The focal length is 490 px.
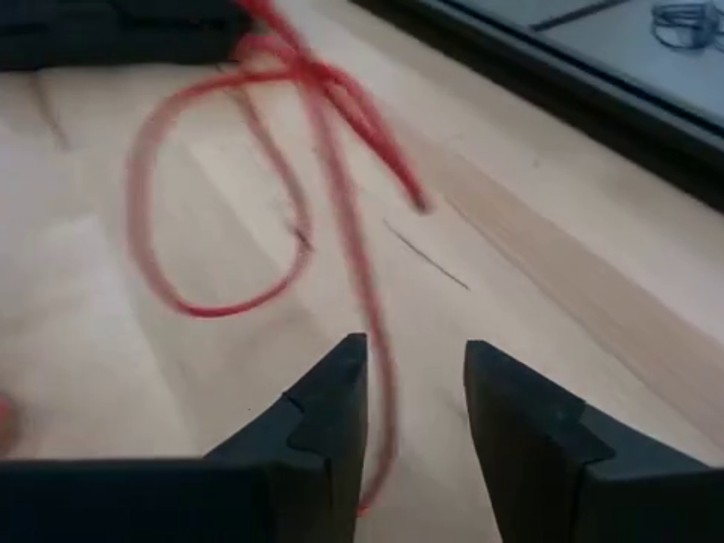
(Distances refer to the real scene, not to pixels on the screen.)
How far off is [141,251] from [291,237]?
0.168ft

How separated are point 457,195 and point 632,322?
73mm

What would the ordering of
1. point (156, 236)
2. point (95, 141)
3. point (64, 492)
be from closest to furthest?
point (64, 492), point (156, 236), point (95, 141)

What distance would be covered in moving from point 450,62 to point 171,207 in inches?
6.21

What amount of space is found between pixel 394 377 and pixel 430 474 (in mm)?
27

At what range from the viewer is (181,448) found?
0.395ft

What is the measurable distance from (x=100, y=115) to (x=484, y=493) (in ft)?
0.743

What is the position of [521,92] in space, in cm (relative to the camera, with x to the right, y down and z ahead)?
(7.3, -8.1, 22.1)

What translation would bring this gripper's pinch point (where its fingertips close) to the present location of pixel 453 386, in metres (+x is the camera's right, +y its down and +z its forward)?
(0.011, 0.011, 0.019)

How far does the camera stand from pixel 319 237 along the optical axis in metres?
0.168

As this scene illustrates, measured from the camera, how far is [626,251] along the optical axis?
0.157 meters

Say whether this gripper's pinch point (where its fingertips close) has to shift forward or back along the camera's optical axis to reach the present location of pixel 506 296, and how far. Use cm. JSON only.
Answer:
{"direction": "forward", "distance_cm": 3.8}

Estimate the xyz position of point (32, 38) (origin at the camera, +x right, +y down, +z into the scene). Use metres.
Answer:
(-0.162, -0.115, 0.242)

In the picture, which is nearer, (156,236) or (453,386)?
(453,386)

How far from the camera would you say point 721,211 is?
0.546ft

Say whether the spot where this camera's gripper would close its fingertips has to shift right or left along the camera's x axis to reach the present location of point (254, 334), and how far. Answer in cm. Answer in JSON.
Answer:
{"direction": "left", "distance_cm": 4.4}

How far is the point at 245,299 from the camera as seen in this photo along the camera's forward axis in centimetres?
15.1

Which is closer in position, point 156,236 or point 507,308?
point 507,308

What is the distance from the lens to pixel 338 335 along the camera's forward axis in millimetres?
140

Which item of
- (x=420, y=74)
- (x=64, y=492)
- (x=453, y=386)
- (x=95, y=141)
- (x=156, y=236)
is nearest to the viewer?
(x=64, y=492)

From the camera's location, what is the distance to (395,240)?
0.541 feet

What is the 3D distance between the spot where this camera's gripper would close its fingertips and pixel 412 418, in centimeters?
2.3

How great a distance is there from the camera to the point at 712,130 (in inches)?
6.65

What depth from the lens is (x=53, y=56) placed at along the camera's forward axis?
24.8 cm

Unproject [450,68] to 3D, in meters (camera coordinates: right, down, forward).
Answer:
(0.044, -0.102, 0.244)

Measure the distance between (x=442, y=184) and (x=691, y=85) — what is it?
1.980 metres

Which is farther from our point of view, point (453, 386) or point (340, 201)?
point (340, 201)
